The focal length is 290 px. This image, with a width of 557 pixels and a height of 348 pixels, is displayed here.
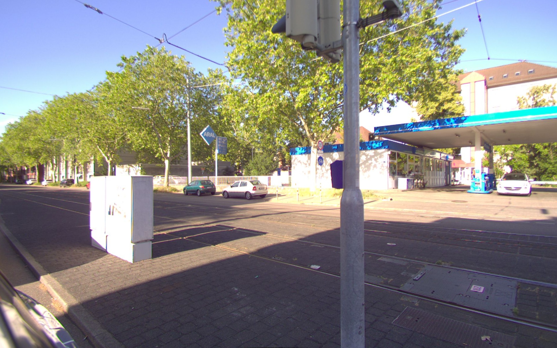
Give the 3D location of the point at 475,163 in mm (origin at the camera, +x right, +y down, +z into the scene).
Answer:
(32718, -1499, 47033)

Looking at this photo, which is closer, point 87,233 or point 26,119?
point 87,233

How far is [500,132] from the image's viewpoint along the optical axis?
22185 millimetres

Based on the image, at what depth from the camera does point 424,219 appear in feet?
31.4

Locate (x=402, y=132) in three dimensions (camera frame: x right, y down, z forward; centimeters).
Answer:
(968, -295, 2183)

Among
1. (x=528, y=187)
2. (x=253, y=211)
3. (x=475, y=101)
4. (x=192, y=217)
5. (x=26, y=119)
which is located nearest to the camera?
(x=192, y=217)

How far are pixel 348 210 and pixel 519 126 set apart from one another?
1533cm

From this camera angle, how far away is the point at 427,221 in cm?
896

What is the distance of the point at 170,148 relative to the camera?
32.7 m

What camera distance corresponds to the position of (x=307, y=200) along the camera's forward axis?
19.3 metres

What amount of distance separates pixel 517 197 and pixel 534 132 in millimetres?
8783

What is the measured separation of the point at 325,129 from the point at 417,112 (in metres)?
38.3

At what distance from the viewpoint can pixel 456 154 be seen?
5536 cm

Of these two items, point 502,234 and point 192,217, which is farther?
point 192,217

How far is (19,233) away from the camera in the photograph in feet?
25.1

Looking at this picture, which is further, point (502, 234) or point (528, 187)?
point (528, 187)

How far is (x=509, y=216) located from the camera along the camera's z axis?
1128 centimetres

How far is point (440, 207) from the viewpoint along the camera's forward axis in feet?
46.9

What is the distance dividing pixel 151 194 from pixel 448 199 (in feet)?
57.0

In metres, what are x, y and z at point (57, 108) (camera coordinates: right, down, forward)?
(-36.98, -10.69, 49.42)

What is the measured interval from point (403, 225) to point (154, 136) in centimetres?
3430

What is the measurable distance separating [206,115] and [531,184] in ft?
98.2

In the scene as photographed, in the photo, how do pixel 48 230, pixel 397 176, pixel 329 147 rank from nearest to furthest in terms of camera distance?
pixel 48 230
pixel 397 176
pixel 329 147
